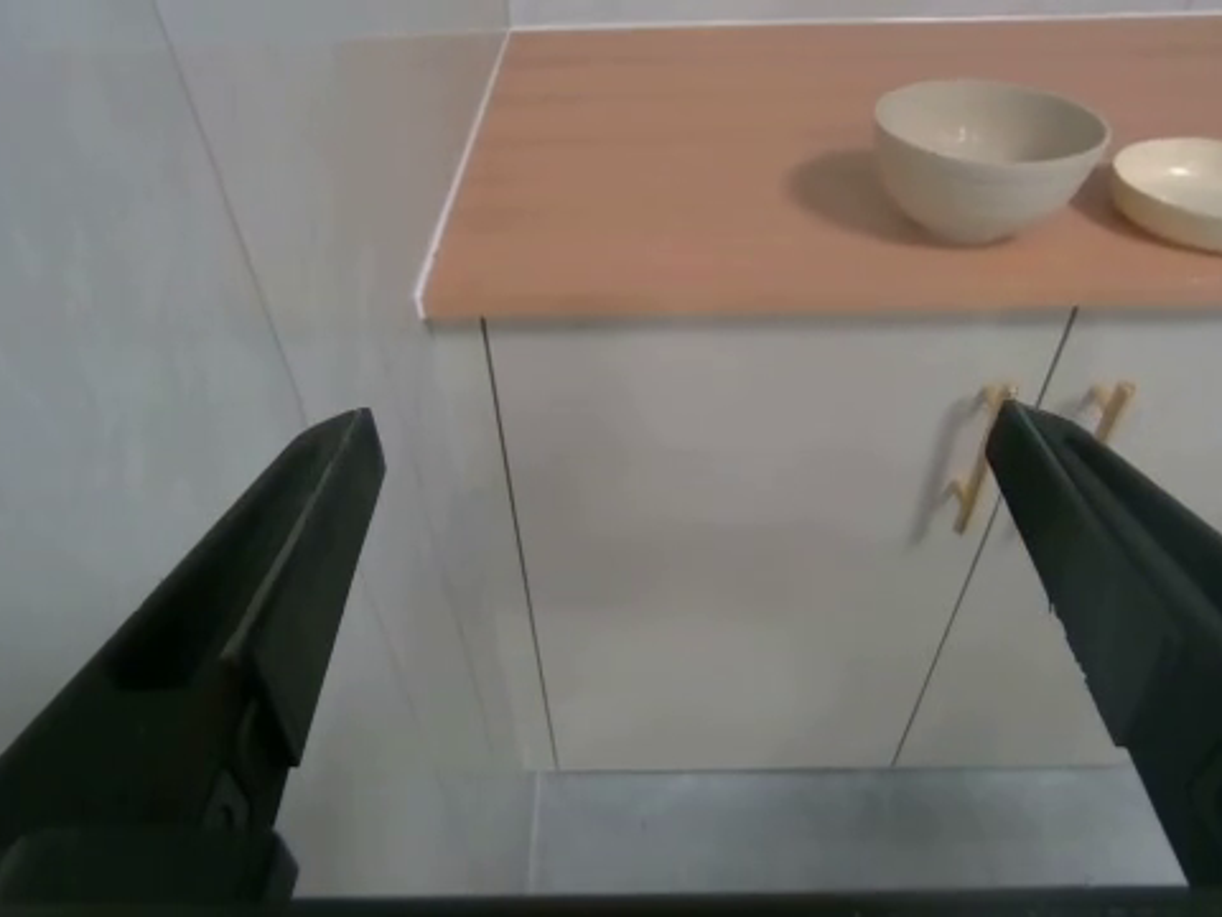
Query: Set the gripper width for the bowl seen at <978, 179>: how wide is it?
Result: around 12.2 cm
